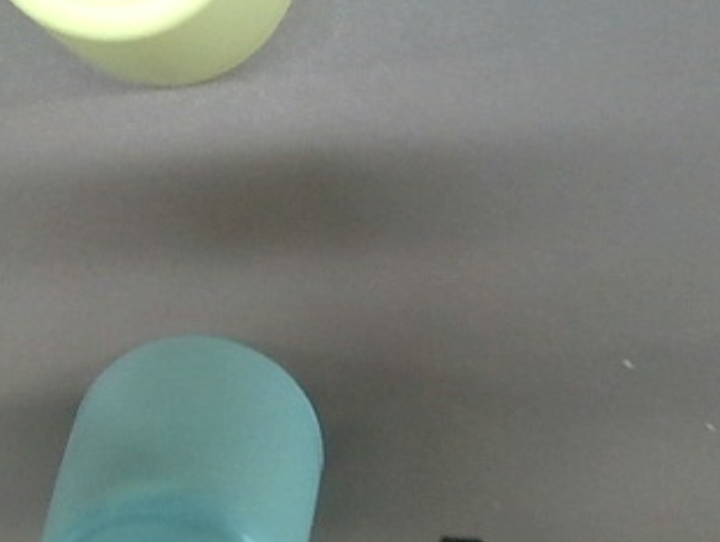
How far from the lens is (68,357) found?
260 mm

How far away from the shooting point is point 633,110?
0.26 meters

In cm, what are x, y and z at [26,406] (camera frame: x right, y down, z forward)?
(-10.1, 4.1, 26.2)

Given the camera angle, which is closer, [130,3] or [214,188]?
[130,3]

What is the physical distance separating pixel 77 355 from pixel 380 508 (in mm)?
103

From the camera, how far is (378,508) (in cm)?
27.9

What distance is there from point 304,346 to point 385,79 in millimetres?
80

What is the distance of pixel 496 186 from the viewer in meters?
0.26

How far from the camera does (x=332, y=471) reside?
10.82 inches

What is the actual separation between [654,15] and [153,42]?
146 mm

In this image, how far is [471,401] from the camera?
27.4 centimetres

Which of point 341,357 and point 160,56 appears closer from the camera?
point 160,56

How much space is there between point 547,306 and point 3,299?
0.523 ft

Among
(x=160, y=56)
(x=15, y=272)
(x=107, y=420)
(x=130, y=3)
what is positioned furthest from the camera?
(x=15, y=272)

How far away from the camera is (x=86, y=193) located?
0.25m

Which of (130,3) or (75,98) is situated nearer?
(130,3)

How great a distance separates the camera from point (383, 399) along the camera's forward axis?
0.27 meters

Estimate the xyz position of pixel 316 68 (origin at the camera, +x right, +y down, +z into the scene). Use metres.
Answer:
(-0.013, -0.057, 0.249)

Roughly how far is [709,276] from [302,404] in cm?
12.3

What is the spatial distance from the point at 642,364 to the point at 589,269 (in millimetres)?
33

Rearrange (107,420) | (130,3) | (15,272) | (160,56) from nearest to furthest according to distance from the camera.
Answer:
(130,3)
(160,56)
(107,420)
(15,272)

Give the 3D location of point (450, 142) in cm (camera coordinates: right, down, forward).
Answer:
(2.5, -3.6, 25.7)

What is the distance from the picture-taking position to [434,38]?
250 mm
